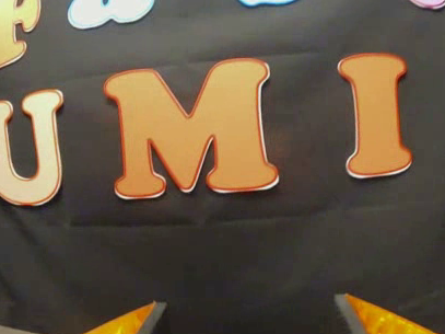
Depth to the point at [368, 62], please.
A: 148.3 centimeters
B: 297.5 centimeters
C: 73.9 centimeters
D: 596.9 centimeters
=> C: 73.9 centimeters
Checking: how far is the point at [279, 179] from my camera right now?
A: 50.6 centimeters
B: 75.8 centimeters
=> B: 75.8 centimeters
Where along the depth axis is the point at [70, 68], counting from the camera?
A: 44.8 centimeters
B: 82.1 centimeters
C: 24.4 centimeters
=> B: 82.1 centimeters
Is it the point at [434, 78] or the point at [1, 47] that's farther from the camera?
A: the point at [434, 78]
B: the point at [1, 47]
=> B: the point at [1, 47]
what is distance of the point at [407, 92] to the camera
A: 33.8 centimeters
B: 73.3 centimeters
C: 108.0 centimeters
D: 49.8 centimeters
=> B: 73.3 centimeters
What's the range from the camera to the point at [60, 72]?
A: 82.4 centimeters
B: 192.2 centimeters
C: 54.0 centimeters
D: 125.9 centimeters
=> A: 82.4 centimeters
